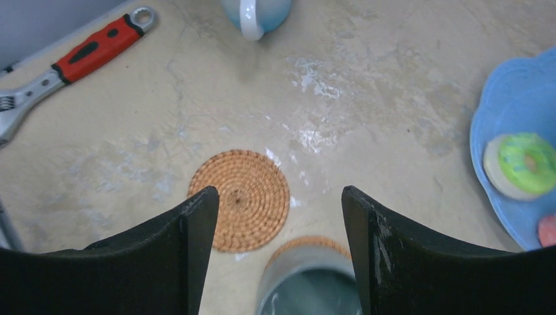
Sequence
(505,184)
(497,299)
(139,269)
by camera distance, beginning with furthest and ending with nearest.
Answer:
(505,184) > (139,269) > (497,299)

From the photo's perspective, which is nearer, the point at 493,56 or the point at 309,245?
the point at 309,245

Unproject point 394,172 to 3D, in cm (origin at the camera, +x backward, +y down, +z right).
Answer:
(-30.8, 1.1, 12.0)

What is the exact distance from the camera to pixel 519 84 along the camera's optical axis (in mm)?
322

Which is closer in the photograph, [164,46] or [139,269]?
[139,269]

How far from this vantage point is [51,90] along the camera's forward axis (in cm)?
32.7

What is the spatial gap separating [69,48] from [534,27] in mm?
578

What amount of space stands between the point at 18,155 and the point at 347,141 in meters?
0.369

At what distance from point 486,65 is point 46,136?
0.522 m

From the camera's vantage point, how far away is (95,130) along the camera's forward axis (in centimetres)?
32.2

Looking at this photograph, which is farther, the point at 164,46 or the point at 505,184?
the point at 164,46

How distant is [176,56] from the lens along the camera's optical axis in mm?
344

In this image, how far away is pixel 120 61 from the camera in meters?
0.343

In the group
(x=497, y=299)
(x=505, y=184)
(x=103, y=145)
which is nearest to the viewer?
(x=497, y=299)

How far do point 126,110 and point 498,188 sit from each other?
1.337 feet

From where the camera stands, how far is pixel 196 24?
1.165 feet

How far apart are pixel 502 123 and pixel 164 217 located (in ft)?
1.195

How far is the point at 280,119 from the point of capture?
1.062 ft

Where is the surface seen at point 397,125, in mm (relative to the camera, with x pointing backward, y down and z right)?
(-321, -42, 128)

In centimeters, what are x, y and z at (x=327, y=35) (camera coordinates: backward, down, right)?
(-35.0, -15.7, 5.4)

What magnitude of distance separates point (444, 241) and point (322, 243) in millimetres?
221

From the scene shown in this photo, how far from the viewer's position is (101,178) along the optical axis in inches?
12.14

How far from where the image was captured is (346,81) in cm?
33.5
